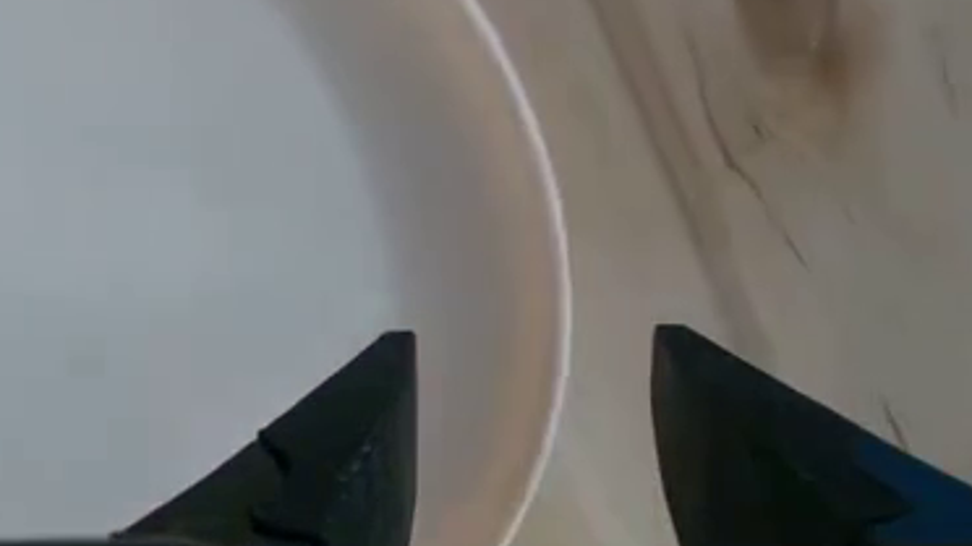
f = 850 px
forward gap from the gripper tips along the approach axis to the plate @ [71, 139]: 6.0cm
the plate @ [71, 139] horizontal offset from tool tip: left 8.4cm
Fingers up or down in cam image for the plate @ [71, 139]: up
